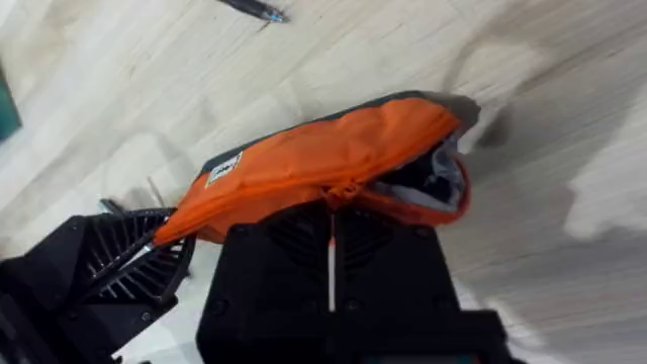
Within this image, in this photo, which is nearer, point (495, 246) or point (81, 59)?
point (495, 246)

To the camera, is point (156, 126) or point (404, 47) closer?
point (404, 47)

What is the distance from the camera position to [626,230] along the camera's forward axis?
21.0 cm

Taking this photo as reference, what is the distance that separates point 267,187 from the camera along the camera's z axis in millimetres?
214

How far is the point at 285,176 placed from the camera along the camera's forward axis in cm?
20.9

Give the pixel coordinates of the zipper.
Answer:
(339, 192)

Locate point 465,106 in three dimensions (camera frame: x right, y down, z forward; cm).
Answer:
(8.8, -4.5, 23.6)

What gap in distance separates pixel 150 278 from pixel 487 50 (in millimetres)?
264

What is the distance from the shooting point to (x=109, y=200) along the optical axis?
432 mm

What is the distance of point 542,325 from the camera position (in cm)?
24.0

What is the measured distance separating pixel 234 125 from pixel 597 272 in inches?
11.21

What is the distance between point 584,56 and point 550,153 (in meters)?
0.056

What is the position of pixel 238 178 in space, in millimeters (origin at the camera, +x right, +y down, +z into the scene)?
(-54, 1, 224)

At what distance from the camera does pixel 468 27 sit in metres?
0.227

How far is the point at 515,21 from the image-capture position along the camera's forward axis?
8.49 inches

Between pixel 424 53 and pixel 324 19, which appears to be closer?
pixel 424 53

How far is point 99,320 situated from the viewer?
0.236 metres

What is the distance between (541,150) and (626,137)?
4.1 centimetres
